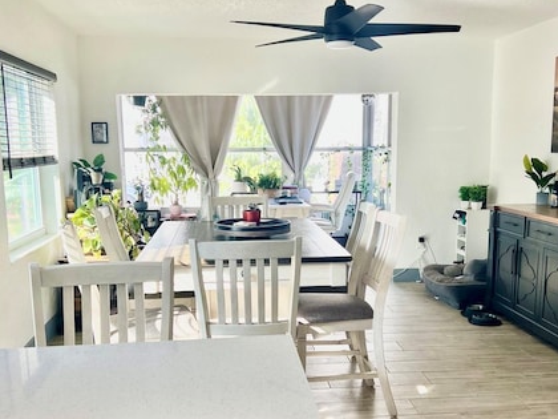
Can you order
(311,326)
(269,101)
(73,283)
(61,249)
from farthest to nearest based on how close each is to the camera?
(269,101)
(61,249)
(311,326)
(73,283)

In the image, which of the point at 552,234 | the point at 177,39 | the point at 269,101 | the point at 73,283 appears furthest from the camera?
the point at 269,101

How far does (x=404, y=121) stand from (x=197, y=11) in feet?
7.90

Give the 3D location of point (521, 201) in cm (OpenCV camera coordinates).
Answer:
(221, -7, 545)

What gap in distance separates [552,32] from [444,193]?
1794 millimetres

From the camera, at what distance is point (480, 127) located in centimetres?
607

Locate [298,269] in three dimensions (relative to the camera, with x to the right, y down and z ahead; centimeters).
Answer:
(8, 24, 244)

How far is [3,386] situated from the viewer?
1.26 m

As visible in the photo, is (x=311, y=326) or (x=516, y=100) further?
(x=516, y=100)

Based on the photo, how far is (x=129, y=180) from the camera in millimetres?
7327

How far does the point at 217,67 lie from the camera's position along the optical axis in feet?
18.9

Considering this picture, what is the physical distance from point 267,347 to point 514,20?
4.48 metres

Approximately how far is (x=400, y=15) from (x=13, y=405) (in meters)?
4.33

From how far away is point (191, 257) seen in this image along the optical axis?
93.9 inches

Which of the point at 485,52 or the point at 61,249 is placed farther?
the point at 485,52

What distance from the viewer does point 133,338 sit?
356 cm

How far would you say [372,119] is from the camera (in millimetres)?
8392

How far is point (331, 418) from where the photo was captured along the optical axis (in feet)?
9.97

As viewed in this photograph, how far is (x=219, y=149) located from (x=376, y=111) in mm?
2251

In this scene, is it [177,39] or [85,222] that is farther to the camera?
[177,39]

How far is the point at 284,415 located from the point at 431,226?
527 centimetres

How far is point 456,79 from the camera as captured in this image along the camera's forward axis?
6023 millimetres

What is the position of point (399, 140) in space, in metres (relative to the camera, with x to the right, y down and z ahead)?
(1.19, -0.68, 6.00)
